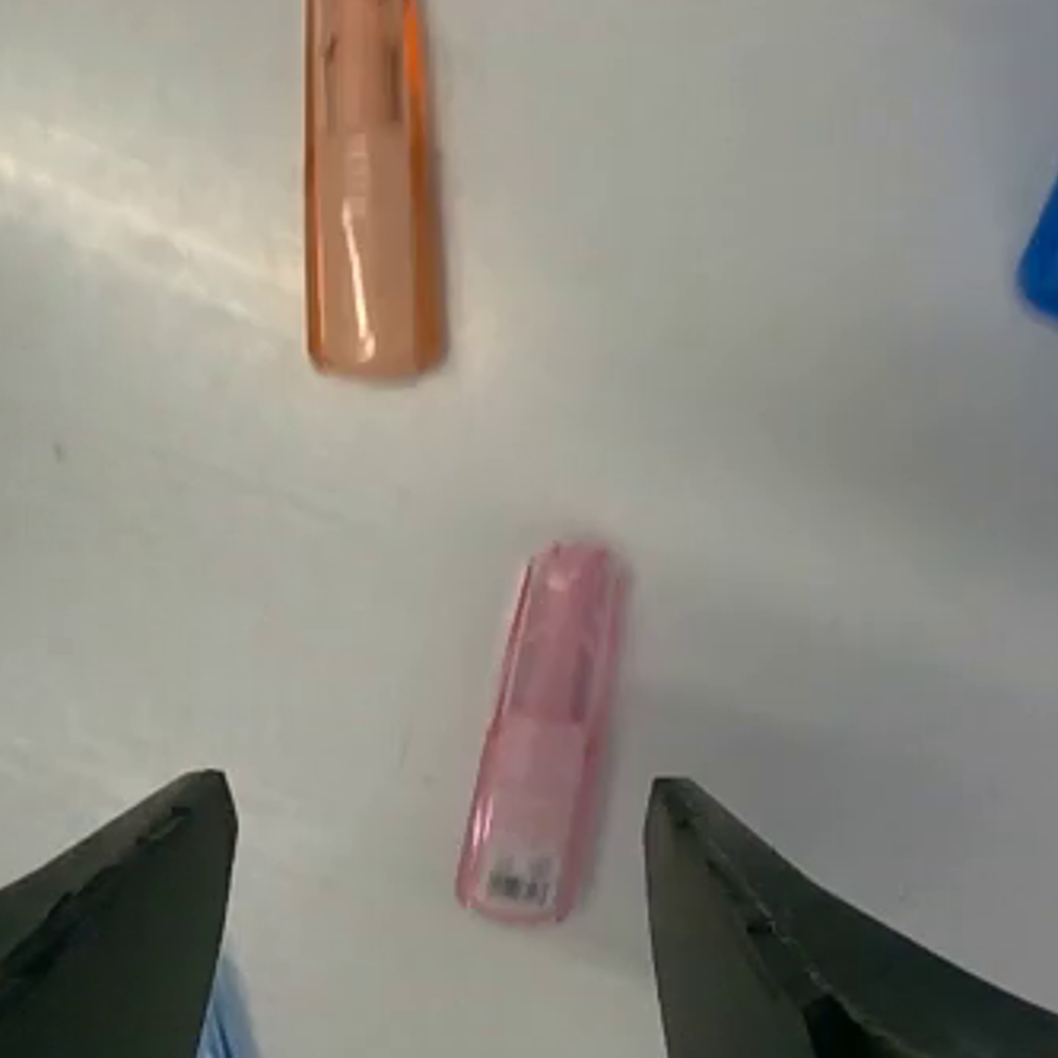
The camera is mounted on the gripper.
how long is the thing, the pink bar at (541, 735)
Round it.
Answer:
Roughly 9 cm.
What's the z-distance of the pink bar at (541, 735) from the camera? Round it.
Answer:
Roughly 27 cm.
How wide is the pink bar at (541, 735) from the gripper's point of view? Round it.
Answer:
Roughly 3 cm.
